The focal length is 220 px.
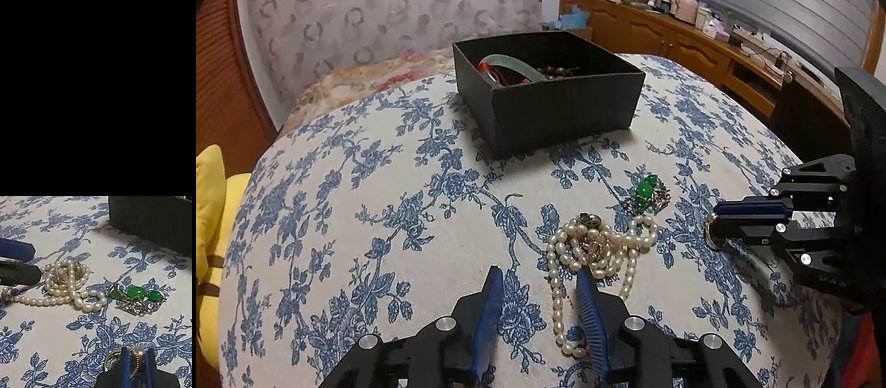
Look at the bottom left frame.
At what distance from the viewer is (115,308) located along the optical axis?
158 mm

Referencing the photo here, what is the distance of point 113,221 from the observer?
227 mm

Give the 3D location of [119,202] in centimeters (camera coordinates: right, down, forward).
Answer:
(2.0, -9.0, 20.2)

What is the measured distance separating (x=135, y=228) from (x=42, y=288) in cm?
11.0

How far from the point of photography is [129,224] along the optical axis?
0.213m

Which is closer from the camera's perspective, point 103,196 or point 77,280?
point 77,280

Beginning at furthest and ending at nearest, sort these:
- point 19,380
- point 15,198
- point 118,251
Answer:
point 15,198
point 118,251
point 19,380

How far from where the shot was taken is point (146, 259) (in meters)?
0.190

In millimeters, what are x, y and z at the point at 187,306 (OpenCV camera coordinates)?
(68, 11, 150)

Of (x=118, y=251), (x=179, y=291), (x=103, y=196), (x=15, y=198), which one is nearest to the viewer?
(x=179, y=291)

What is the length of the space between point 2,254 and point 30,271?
4.0cm

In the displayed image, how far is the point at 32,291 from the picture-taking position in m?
0.181

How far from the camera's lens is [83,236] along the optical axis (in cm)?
22.8

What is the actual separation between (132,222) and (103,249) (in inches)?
1.61

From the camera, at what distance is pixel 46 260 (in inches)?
8.14

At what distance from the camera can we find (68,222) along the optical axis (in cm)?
25.5

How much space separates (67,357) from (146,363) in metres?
0.056

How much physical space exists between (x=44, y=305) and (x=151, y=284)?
0.087 m

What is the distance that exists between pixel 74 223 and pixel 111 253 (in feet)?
0.260

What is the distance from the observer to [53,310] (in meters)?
0.164

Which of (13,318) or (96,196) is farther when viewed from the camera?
(96,196)

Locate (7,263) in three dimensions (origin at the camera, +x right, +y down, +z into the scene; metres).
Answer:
(-0.071, -0.023, 0.159)

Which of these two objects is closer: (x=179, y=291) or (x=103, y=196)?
(x=179, y=291)
